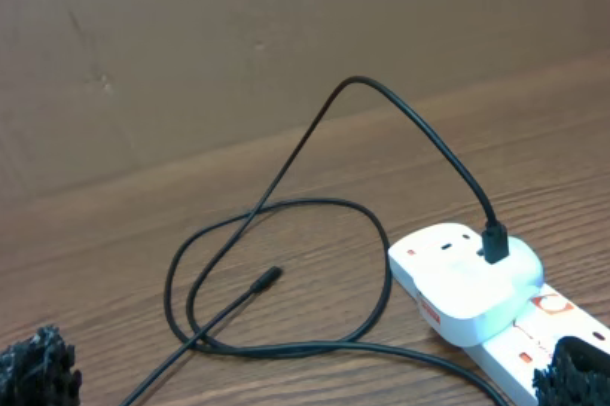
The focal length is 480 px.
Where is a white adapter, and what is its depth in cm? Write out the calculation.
Location: (497, 313)
Edge pixels: (507, 394), (579, 309)
Size in pixels = √((579 − 507)² + (394 − 309)²) = 111 px
Actual size ≈ 6.4 cm
Depth = focal length × actual size / size in pixels = 480 × 6.4 / 111 = 27.7 cm
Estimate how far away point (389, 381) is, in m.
0.286
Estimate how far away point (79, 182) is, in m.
0.632
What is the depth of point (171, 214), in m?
0.512
